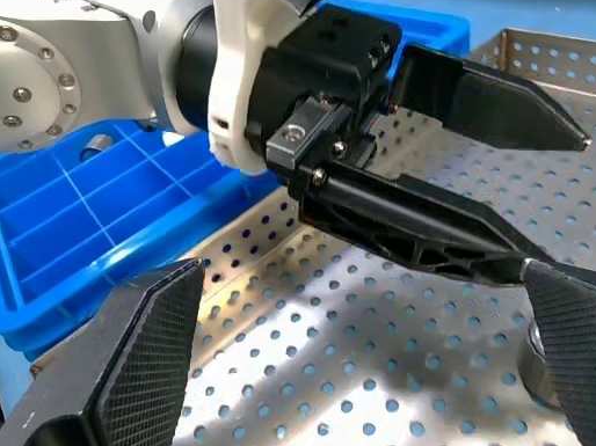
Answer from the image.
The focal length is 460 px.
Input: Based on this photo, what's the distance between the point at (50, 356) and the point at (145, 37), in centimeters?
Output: 17.0
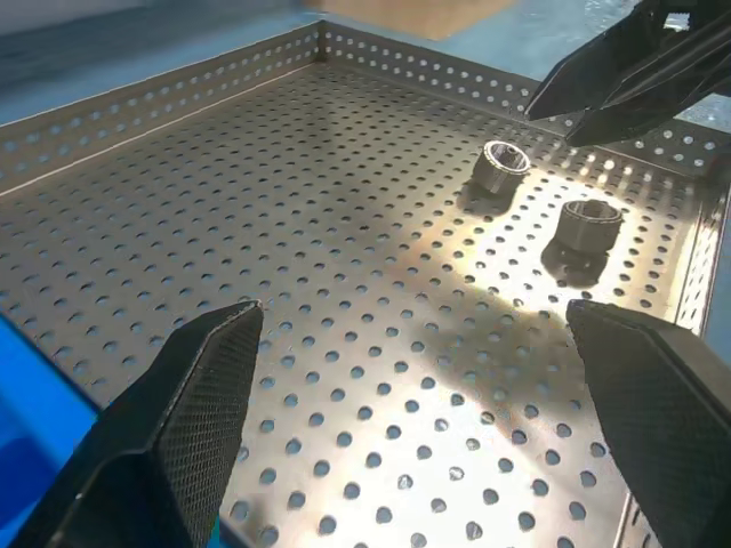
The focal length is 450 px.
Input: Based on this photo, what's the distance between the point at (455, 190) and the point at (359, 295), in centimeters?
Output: 12.2
